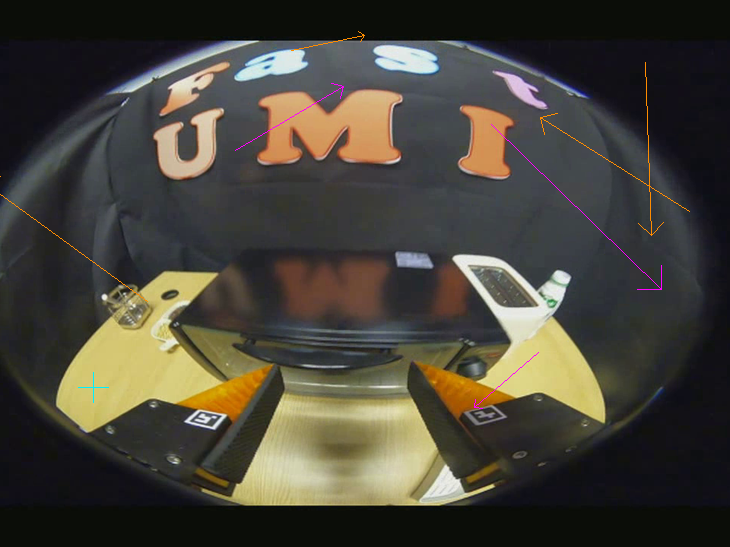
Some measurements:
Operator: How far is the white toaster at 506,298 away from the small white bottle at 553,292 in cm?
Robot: 13 centimeters
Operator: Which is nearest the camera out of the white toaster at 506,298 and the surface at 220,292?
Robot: The surface at 220,292
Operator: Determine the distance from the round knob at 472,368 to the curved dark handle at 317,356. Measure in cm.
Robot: 16 centimeters
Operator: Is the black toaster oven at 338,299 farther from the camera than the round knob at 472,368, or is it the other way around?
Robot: The black toaster oven
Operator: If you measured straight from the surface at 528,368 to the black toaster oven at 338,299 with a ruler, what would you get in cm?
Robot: 43 centimeters
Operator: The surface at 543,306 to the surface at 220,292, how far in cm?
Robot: 50 centimeters
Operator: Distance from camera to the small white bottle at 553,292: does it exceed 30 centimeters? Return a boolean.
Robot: True
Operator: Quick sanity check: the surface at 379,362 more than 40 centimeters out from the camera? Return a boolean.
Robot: False
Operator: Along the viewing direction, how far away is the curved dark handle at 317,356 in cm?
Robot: 22 centimeters
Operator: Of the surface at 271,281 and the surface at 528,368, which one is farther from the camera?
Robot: The surface at 528,368
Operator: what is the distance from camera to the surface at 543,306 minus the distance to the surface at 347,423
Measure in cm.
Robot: 5 centimeters
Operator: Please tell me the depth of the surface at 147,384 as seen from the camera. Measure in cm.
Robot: 30 centimeters
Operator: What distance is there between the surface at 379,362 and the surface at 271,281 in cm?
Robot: 18 centimeters
